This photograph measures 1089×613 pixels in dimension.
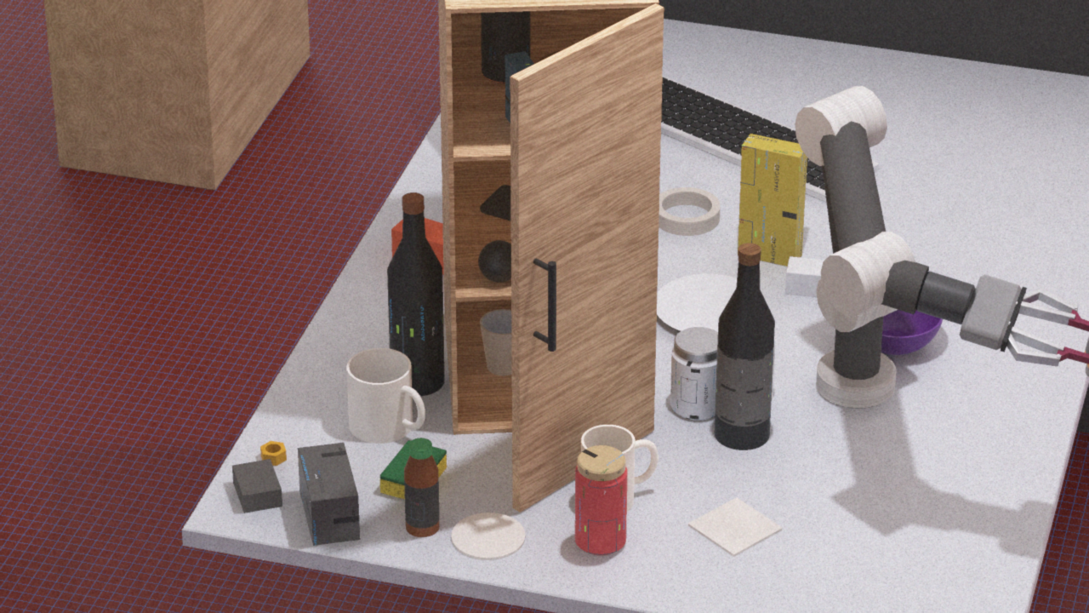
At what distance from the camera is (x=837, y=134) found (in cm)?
440.6

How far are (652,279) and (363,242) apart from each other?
69.3cm

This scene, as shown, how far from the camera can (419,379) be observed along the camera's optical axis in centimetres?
461.0

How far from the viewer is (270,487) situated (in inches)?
173.22

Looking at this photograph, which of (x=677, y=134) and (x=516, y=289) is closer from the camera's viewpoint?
(x=516, y=289)

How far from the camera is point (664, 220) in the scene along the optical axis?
497.8 centimetres

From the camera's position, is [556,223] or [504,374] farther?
[504,374]

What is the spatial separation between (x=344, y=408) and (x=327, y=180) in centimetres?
189.6

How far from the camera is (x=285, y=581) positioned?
5404 mm

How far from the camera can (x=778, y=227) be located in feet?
15.992

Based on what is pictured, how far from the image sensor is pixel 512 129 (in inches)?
160.71

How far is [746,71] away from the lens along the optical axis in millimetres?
5393

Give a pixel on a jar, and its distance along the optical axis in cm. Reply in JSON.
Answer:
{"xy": [601, 500], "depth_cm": 426.8}

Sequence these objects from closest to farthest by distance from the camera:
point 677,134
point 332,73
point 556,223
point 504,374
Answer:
point 556,223 < point 504,374 < point 677,134 < point 332,73

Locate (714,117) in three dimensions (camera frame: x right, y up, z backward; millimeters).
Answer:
(268, 297, -5236)

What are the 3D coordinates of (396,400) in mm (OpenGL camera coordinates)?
(-201, -128, -4502)

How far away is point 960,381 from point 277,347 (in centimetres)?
169.0

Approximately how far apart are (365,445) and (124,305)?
165.3 centimetres
